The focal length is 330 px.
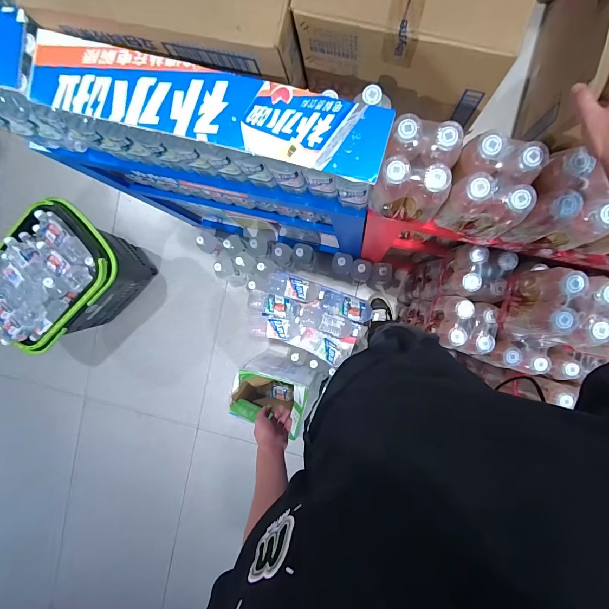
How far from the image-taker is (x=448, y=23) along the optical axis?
465 millimetres

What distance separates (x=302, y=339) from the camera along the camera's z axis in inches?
49.47

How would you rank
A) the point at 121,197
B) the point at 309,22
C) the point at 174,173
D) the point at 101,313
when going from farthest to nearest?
the point at 121,197 → the point at 101,313 → the point at 174,173 → the point at 309,22

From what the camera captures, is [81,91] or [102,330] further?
[102,330]

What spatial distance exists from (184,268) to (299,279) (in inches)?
24.18

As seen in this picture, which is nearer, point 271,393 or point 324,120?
point 324,120

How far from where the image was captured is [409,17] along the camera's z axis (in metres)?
0.468

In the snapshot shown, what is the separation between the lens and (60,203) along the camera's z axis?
1209 mm

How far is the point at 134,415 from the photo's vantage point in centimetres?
168.5

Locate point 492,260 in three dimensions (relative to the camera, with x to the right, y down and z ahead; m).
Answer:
(0.427, -0.094, 0.737)

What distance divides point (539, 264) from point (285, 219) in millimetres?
666

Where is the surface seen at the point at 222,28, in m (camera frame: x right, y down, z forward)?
(-0.115, -0.390, 0.512)

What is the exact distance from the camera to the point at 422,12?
0.467 m

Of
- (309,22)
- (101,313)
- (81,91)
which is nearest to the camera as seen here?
(309,22)

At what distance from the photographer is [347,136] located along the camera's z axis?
0.522 metres

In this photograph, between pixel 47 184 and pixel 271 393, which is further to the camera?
pixel 47 184

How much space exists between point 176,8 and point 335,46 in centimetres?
23.3

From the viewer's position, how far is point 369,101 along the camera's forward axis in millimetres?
527

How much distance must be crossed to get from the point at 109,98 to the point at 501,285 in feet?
2.706

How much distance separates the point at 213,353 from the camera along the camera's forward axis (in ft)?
5.194

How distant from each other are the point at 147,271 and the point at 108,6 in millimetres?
1073

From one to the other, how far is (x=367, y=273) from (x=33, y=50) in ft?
3.485

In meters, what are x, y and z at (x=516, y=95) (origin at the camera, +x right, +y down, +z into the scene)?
(0.422, -0.410, 0.670)
